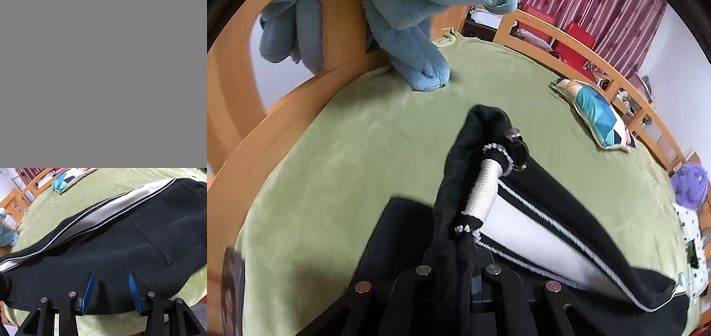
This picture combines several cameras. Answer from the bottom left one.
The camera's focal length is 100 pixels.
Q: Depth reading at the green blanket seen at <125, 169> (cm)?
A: 40.4 centimeters
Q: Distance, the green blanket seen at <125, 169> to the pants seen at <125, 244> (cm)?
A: 52.0 centimeters
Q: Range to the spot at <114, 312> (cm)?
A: 13.5 centimeters
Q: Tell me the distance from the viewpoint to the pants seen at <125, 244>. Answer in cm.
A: 17.3 centimeters
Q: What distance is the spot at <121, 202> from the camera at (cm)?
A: 18.5 centimeters
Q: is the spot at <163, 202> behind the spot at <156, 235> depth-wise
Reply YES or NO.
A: YES
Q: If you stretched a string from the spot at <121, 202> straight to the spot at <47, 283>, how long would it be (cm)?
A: 25.3 centimeters
